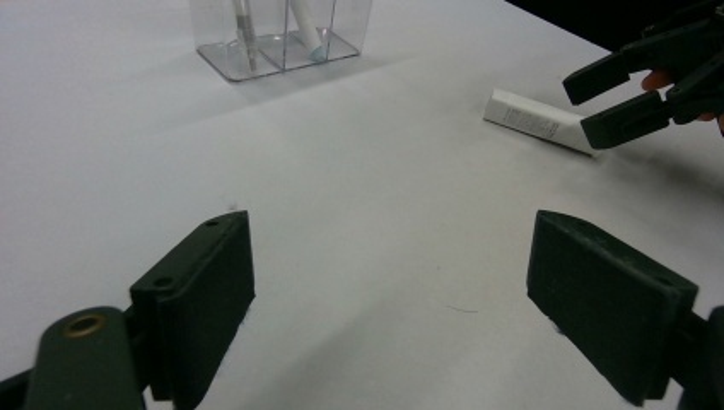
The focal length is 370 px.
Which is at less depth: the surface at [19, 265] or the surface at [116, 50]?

the surface at [19, 265]

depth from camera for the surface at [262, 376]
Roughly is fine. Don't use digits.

thirteen centimetres

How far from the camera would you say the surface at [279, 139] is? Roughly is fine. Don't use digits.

twenty-three centimetres

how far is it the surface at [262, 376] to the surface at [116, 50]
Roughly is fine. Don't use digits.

twenty-six centimetres

